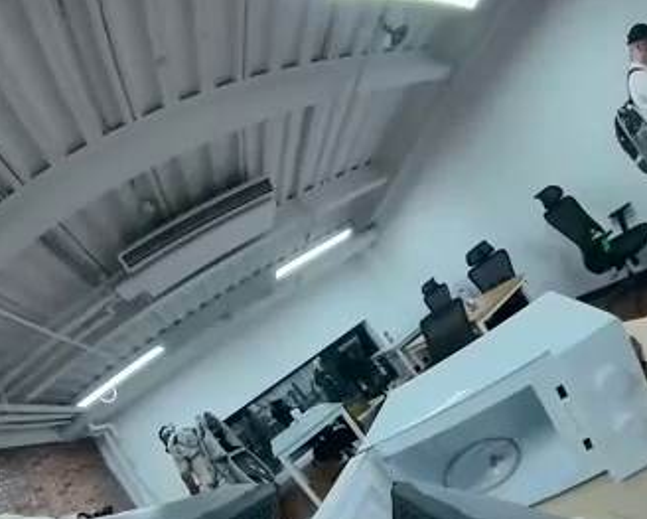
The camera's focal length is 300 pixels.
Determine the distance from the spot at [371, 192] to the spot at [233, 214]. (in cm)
238 centimeters
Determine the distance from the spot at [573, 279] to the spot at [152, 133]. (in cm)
374 centimeters
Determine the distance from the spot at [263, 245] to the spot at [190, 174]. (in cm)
130 centimeters
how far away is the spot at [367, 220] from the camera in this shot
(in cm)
455 centimeters
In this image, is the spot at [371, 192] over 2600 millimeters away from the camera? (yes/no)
Yes
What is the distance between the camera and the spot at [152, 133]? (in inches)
66 inches
